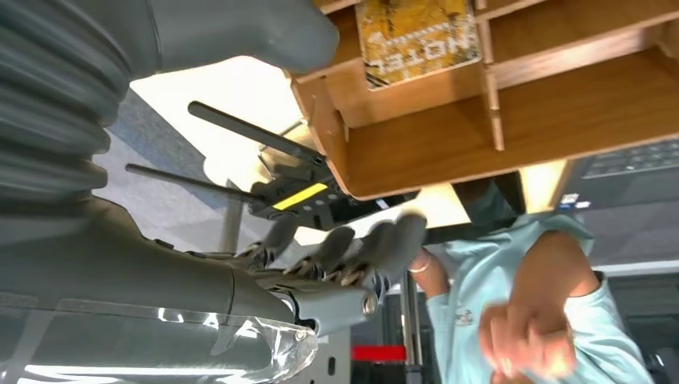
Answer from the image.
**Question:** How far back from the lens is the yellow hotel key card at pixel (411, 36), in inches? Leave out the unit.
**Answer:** 6.5

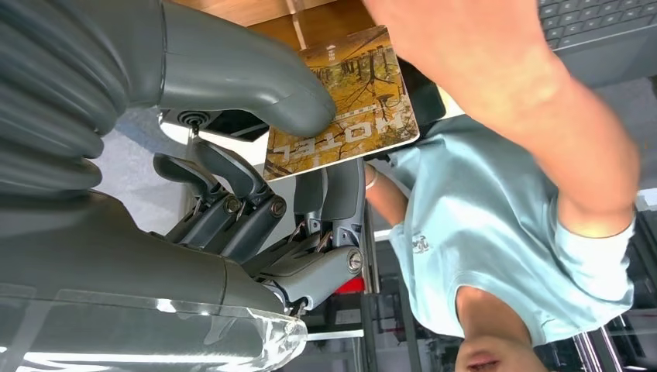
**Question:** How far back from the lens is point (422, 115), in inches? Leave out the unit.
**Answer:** 20.9

